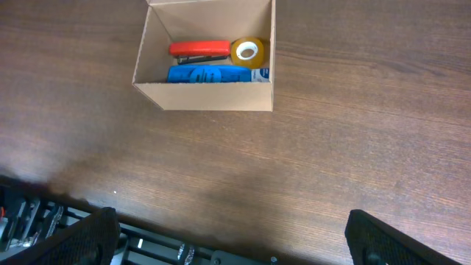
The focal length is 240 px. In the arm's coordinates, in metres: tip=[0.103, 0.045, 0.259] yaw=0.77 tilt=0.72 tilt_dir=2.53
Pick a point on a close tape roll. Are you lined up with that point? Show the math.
Close tape roll: at (247, 51)
Where the gripper would land if lowered straight down: (263, 204)
Offset right in the image ≈ -0.020 m
Offset up in the image ≈ 0.259 m
Image right, in the arm's axes = (cos(yaw), sin(yaw)) = (cos(0.77), sin(0.77)) = (0.718, 0.696)
Image up, in the arm's axes = (-sin(yaw), cos(yaw)) = (-0.696, 0.718)
Move = offset right · image right + offset up · image up = -0.020 · (0.718, 0.696) + 0.259 · (-0.696, 0.718) = (-0.195, 0.172) m
Target = tip + move = (0.103, 0.045) + (-0.195, 0.172) = (-0.092, 0.217) m
Length of the move = √((-0.195)² + 0.172²) = 0.260 m
Lined up (within 0.02 m)? 0.260 ≥ 0.02, so no
